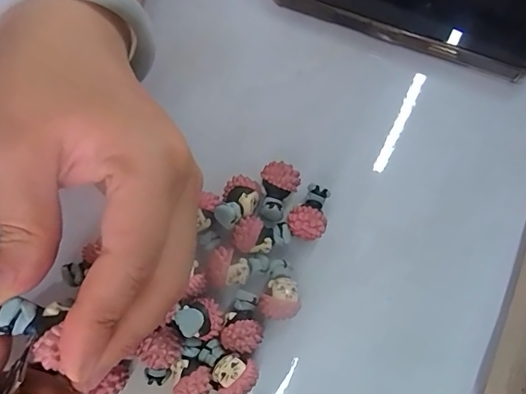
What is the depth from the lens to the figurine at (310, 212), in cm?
22.6
